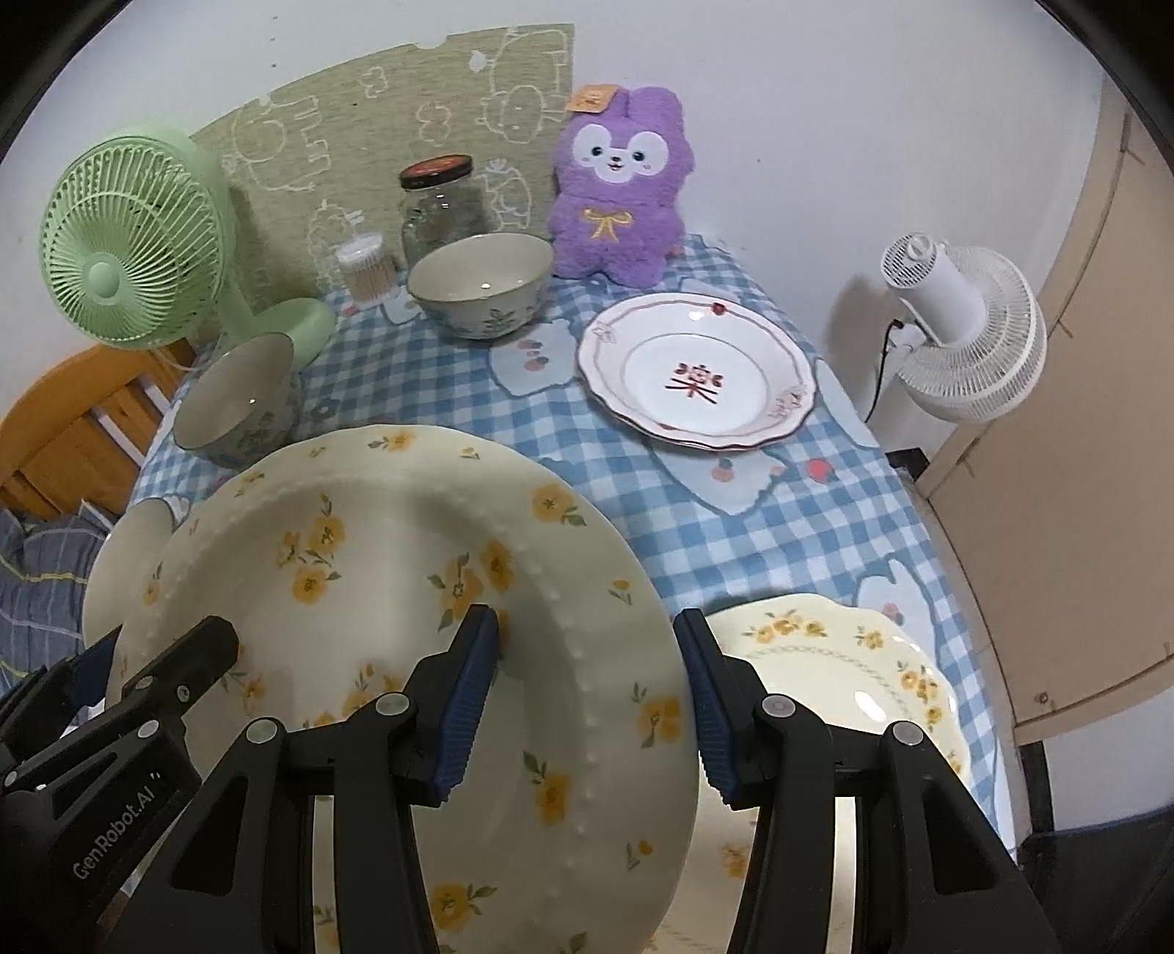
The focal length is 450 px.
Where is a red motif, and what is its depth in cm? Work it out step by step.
Pixel: (695, 379)
Edge pixels: (673, 373), (719, 388)
Apparent size = √((719 - 673)² + (388 - 373)²) = 48 px
Actual size ≈ 3.7 cm
Depth = focal length × actual size / apparent size = 450 × 3.7 / 48 = 34.7 cm
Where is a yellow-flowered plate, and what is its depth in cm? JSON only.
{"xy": [348, 555], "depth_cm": 14.1}
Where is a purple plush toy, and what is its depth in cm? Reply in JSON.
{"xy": [625, 160], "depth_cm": 32.6}
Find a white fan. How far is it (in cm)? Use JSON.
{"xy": [960, 379], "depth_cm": 43.5}
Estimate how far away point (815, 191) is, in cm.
44.3
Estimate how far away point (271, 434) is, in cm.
27.7
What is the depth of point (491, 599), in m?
0.126
